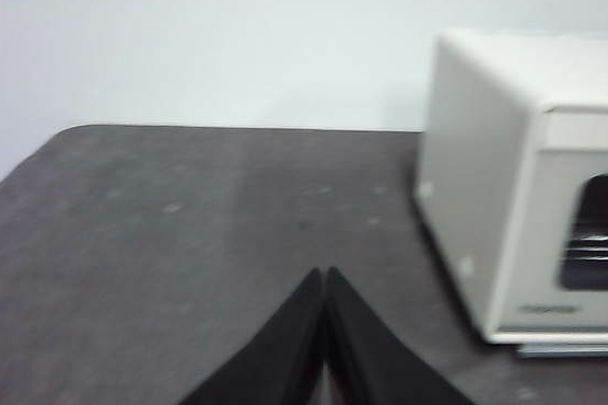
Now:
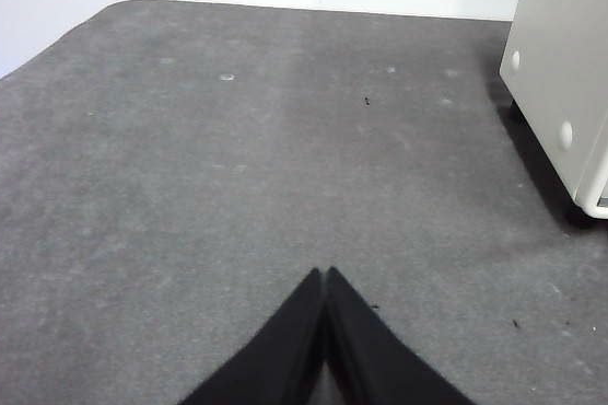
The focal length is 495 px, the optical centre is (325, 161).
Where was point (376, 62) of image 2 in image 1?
[311, 183]
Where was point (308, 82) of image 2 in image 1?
[249, 208]
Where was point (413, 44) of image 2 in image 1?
[344, 160]
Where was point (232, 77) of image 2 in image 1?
[177, 207]
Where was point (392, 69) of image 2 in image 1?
[325, 189]
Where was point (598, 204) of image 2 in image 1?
[496, 331]
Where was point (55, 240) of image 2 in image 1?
[11, 404]
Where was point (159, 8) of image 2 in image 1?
[105, 133]
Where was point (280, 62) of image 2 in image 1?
[223, 188]
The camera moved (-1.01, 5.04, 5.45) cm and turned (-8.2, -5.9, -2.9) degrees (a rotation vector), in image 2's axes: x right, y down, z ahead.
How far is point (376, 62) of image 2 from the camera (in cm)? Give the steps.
Match in image 1: (311, 183)
Lens distortion: small
With the camera's turn undone = (311, 183) rotated by (8.2, 5.9, 2.9) degrees = (363, 112)
Disparity in y = 112 - 62 = 50 px
Pixels from centre = 112 - 161 = -49 px
Depth = (focal length * move down - pixels from centre * move ahead) / disparity = (495 * 5.04 - (-49) * 5.45) / 50 = (2494.8 - (-267.05)) / 50 = 2761.85 / 50 = 55.2 cm
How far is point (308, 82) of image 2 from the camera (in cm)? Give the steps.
Match in image 1: (249, 208)
Lens distortion: small
With the camera's turn undone = (249, 208) rotated by (8.2, 5.9, 2.9) degrees = (300, 134)
Disparity in y = 134 - 82 = 52 px
Pixels from centre = 134 - 161 = -27 px
Depth = (focal length * move down - pixels from centre * move ahead) / disparity = (495 * 5.04 - (-27) * 5.45) / 52 = (2494.8 - (-147.15)) / 52 = 2641.95 / 52 = 50.8 cm
